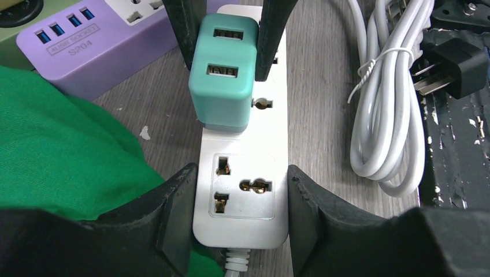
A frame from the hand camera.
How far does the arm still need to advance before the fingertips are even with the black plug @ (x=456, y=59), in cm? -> 6.6 cm
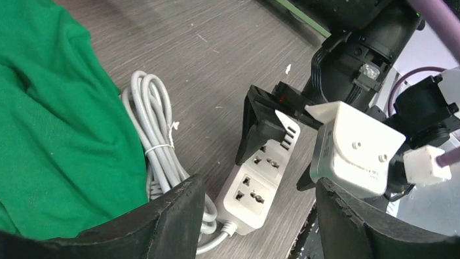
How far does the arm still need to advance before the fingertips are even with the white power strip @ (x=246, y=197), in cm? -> 6.3 cm
